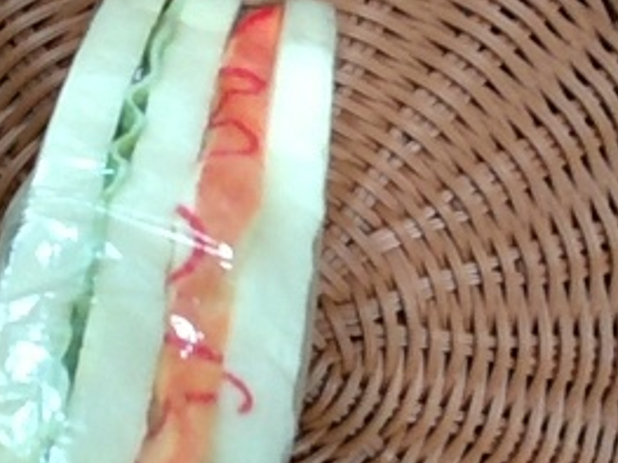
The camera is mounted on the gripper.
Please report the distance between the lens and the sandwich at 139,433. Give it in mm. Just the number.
127
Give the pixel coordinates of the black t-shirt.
No black t-shirt in this image.
